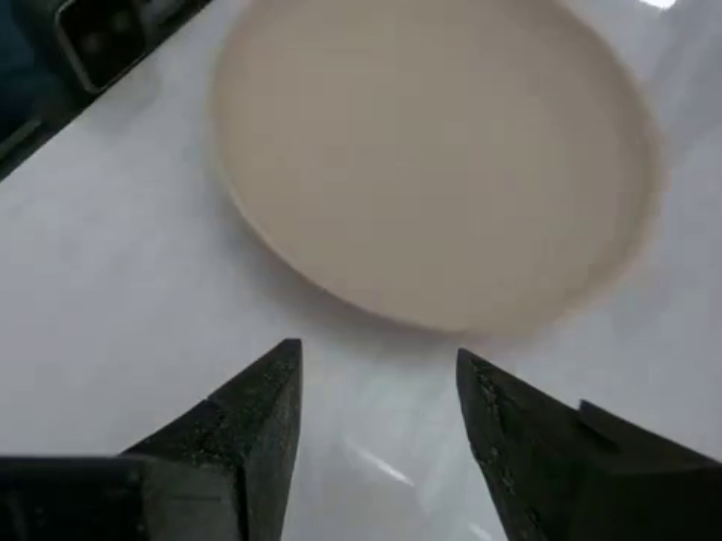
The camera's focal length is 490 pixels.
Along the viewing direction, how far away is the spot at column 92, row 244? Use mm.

196 millimeters, roughly.

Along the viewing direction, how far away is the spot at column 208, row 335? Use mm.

189 millimeters, roughly.

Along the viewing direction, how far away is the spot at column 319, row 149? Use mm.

222 millimeters, roughly.

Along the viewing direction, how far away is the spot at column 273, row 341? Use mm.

192 millimeters, roughly.

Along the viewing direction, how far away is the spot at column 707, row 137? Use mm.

280 millimeters, roughly.

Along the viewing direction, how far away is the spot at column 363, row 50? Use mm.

244 millimeters, roughly.

